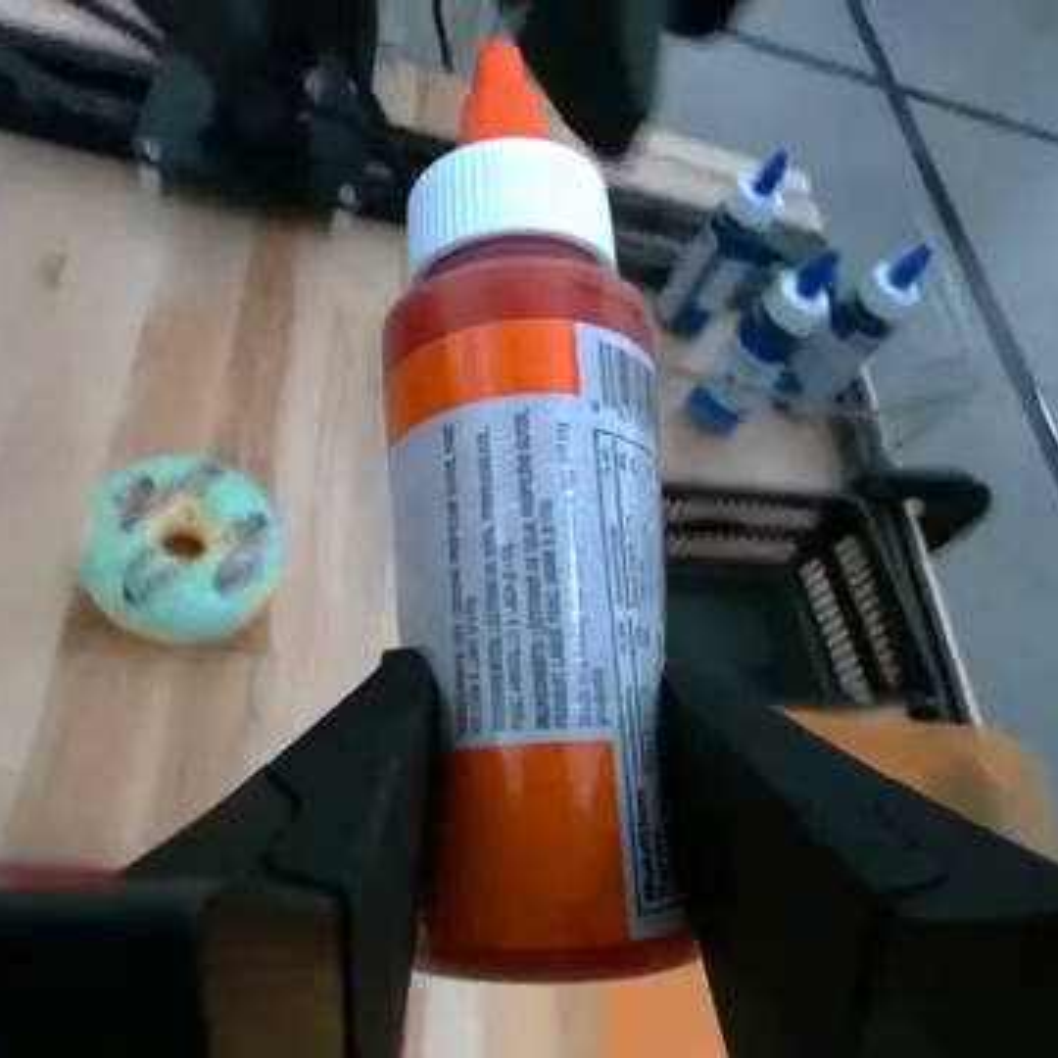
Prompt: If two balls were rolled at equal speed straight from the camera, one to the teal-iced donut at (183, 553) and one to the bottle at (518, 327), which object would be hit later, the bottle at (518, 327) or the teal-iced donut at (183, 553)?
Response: The teal-iced donut.

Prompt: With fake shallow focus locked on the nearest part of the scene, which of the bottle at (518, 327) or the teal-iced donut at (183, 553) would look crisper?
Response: The bottle.

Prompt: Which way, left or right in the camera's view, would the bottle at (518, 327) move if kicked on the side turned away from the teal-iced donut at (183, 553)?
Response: Left.

